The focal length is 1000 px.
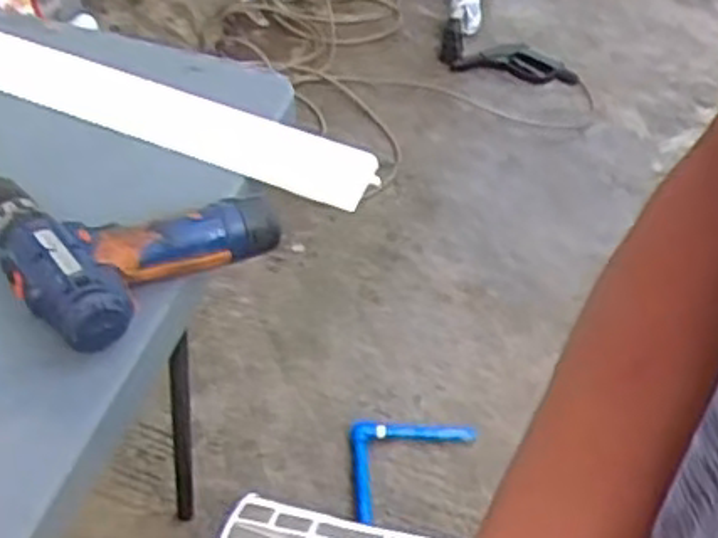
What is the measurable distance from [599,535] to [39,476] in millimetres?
420

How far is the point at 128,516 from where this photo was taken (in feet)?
4.707

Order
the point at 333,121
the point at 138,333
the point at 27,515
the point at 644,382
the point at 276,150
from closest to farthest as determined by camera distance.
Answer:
the point at 644,382
the point at 27,515
the point at 138,333
the point at 276,150
the point at 333,121

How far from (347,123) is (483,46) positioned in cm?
49.8

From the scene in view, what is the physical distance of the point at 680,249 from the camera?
0.363 m

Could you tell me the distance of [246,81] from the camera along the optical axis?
3.146 feet

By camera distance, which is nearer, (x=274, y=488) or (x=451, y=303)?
(x=274, y=488)

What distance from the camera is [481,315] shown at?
1.913m

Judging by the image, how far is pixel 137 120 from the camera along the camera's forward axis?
947 mm

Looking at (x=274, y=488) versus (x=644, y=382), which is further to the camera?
(x=274, y=488)

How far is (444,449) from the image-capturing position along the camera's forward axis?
1617mm

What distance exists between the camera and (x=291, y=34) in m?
2.417

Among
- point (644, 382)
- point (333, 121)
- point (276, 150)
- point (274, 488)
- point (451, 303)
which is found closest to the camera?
point (644, 382)

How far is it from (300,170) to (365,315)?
38.20 inches

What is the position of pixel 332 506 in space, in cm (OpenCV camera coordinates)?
(-4.1, 36.0, 151.0)

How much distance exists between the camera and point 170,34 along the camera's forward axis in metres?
2.318

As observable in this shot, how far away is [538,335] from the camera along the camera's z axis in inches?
73.94

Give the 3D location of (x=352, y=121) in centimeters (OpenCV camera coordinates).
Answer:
(-1.5, -33.0, 224.3)

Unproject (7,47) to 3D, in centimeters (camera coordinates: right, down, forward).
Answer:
(-33.4, -21.0, 94.1)

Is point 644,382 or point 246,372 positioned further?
point 246,372

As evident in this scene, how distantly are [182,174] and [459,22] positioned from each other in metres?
1.834

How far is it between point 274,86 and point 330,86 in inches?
53.44

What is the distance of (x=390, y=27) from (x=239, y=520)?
156.0cm
